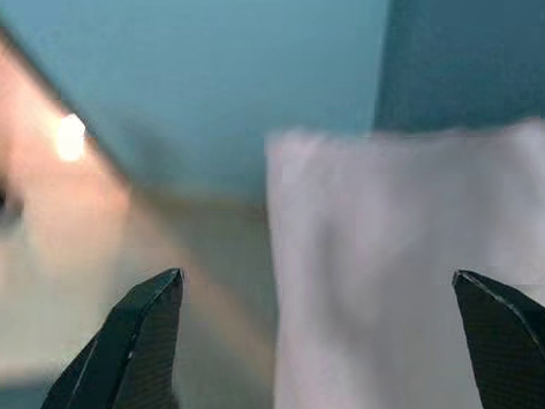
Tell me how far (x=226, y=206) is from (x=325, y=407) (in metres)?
0.643

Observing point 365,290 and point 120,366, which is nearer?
point 120,366

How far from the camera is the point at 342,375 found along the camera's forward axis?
9.10 inches

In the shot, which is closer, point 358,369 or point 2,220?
point 358,369

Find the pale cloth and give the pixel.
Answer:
(421, 332)

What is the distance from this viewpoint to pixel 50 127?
3.295 ft

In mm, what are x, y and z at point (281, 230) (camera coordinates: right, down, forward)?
(6, 18, 312)

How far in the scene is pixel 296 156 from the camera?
1.114 feet

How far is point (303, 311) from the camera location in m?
0.267

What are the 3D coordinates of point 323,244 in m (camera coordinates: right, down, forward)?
(0.031, 0.025, 0.281)

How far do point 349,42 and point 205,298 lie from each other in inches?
20.40

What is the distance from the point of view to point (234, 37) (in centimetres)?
48.0

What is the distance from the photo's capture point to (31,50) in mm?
559

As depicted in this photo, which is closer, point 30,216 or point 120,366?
point 120,366

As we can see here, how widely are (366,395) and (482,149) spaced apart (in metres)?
0.150

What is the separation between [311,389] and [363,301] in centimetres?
5.4

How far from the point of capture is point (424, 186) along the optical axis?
26.2 cm

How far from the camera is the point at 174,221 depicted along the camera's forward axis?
880 mm
